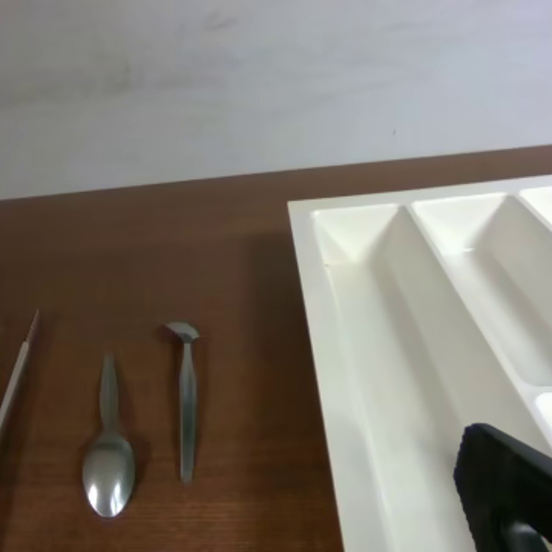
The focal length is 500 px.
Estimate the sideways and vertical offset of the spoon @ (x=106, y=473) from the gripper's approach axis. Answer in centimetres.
Aligning the claw with the spoon @ (x=106, y=473) in the gripper's frame takes 6.2 cm to the left and 13.4 cm down.
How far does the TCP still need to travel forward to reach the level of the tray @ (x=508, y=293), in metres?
0.256 m in the pointing direction.
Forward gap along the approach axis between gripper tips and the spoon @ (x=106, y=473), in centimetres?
The spoon @ (x=106, y=473): 11.7 cm.
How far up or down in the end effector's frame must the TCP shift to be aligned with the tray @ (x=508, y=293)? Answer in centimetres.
In the gripper's frame, the vertical correction needed to align with the tray @ (x=508, y=293) is 10.1 cm down.
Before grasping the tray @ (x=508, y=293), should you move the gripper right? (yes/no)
Yes
